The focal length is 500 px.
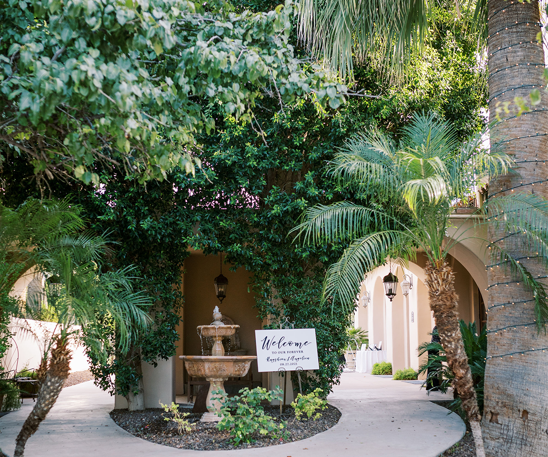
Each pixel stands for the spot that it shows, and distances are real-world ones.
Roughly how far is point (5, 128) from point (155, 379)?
216 inches

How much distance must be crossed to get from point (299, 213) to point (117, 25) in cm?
502

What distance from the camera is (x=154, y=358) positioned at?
27.3 feet

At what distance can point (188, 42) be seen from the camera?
4.64 m

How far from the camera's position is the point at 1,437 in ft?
22.3

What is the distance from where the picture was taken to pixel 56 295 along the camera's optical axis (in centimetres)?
550

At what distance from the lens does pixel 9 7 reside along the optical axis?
4.17 m

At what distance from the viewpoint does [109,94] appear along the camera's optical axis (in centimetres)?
372

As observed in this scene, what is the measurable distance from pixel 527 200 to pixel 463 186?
68cm

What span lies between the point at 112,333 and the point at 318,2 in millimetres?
6027

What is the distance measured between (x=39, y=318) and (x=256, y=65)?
13.0 feet

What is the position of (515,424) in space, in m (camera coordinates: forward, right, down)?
(5.54, 2.65, 2.15)

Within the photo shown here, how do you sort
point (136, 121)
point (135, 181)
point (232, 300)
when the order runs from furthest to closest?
point (232, 300) > point (135, 181) > point (136, 121)

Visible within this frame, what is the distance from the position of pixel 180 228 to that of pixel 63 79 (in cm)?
477

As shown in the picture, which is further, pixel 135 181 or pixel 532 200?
pixel 135 181

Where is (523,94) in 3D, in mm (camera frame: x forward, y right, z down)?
(6012, 2972, -1596)

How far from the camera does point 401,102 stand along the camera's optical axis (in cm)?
832

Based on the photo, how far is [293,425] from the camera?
23.6 ft

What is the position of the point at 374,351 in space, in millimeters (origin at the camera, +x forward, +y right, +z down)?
(19734, 3918, 4810)

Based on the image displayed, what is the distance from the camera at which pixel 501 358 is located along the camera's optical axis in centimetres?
575

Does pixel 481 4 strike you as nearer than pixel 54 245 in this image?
No

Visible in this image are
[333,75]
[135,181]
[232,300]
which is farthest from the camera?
[232,300]

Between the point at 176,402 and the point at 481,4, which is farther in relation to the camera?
the point at 176,402
